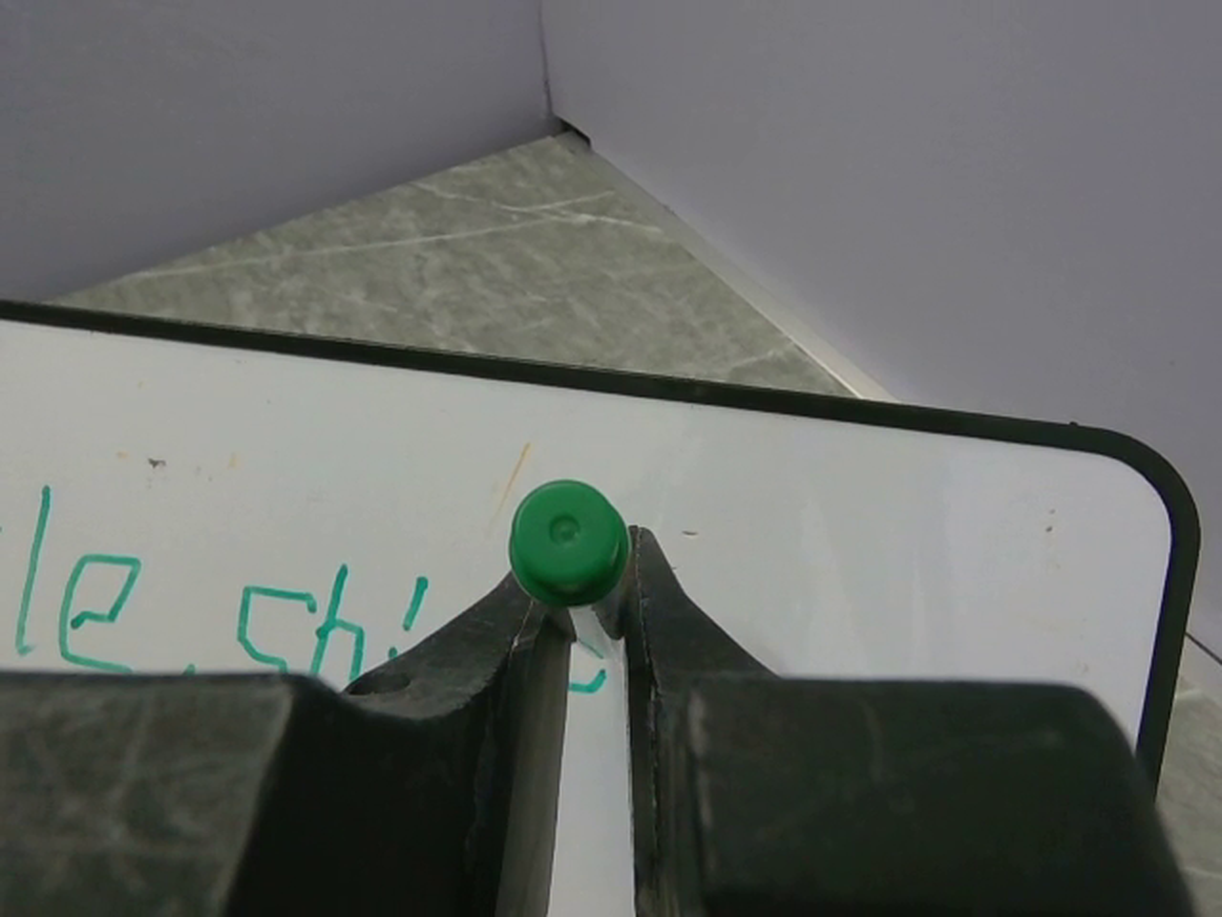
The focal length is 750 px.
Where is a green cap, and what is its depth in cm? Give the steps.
Location: (566, 533)
Edges: (569, 482), (569, 604)
Size in pixels = 604 - 482 = 122 px
Real size ≈ 1.5 cm
Distance from the camera = focal length * real size / size in pixels = 750 * 1.5 / 122 = 9.2 cm
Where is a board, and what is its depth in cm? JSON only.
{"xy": [231, 501], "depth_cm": 20.1}
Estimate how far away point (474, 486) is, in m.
0.194
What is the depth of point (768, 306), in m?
0.526
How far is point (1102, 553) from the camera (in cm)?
17.0
